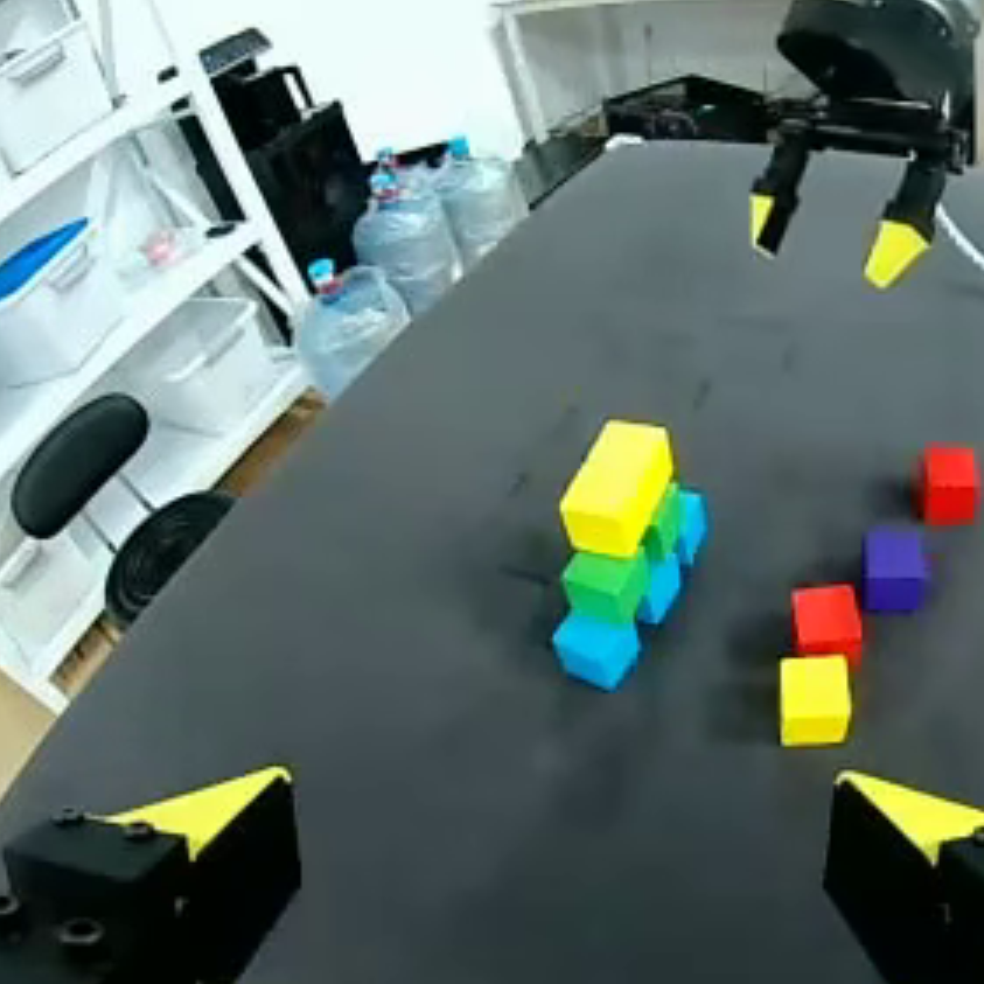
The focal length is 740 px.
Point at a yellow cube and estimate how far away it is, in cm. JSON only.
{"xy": [607, 506], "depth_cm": 32.8}
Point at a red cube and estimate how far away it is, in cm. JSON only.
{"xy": [824, 611], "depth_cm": 33.2}
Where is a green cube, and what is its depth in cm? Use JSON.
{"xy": [607, 586], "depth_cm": 33.6}
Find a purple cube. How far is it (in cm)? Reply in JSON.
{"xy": [894, 583], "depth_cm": 33.5}
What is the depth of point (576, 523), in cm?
33.8
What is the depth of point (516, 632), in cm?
40.3
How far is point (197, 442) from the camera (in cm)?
170.1
